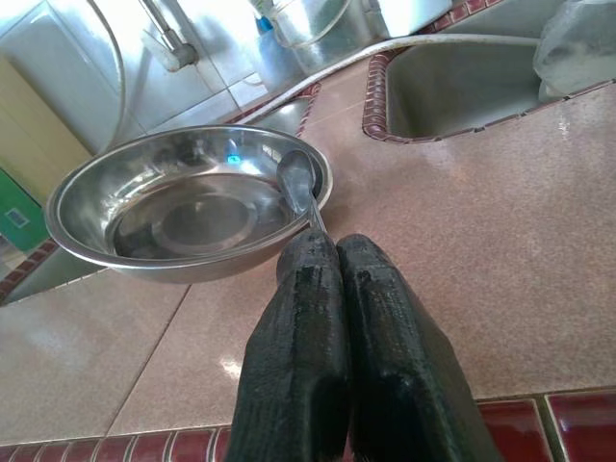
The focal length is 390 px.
[request] In the actual world, point (347, 224) is how far from point (530, 58), in millimetres?
[reply] roughly 404 mm
[request] Which is at a greater distance from the camera, point (491, 187) or point (358, 447)?
[reply] point (491, 187)
[request] Estimate the distance between the camera and point (347, 224). Measure in millimetres.
[reply] roughly 195 mm
[request] If I'm looking through this camera, how far away is point (530, 58), in millimetres?
[reply] roughly 450 mm
